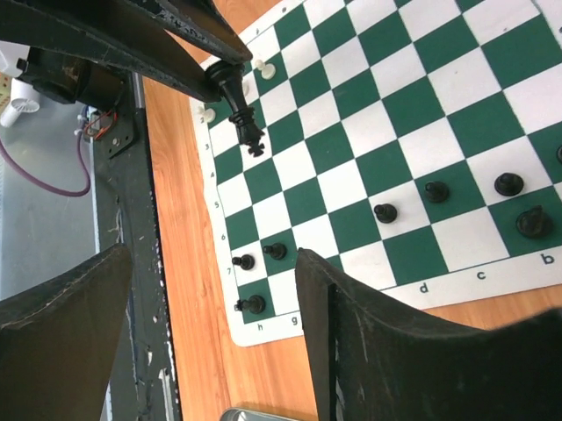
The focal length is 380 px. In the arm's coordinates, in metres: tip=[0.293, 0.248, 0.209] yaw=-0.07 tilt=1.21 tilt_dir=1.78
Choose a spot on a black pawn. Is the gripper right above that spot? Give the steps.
Black pawn: pixel (508, 183)
Where the gripper would land: (366, 277)
Gap right in the image ≈ 0.101 m
Gap up in the image ≈ 0.056 m
Image right, in the arm's axes = (cos(yaw), sin(yaw)) = (cos(-0.07), sin(-0.07)) = (0.998, -0.070)
Image up, in the arm's axes = (-sin(yaw), cos(yaw)) = (0.070, 0.998)
Move = gap right · image right + gap up · image up = 0.101 · (0.998, -0.070) + 0.056 · (0.070, 0.998) = (0.105, 0.049) m
Target = tip + move = (0.293, 0.248) + (0.105, 0.049) = (0.398, 0.297) m
Length of the move = √(0.105² + 0.049²) = 0.116 m
Lined up (within 0.02 m)? 0.116 ≥ 0.02, so no
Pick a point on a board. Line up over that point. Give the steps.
Board: pixel (423, 91)
Where the gripper would land: (366, 277)
Gap right in the image ≈ 0.059 m
Gap up in the image ≈ 0.141 m
Image right, in the arm's axes = (cos(yaw), sin(yaw)) = (cos(-0.07), sin(-0.07)) = (0.998, -0.070)
Image up, in the arm's axes = (-sin(yaw), cos(yaw)) = (0.070, 0.998)
Move = gap right · image right + gap up · image up = 0.059 · (0.998, -0.070) + 0.141 · (0.070, 0.998) = (0.069, 0.137) m
Target = tip + move = (0.293, 0.248) + (0.069, 0.137) = (0.362, 0.385) m
Length of the move = √(0.069² + 0.137²) = 0.153 m
Lined up to begin with (within 0.02 m)? 0.153 ≥ 0.02, so no
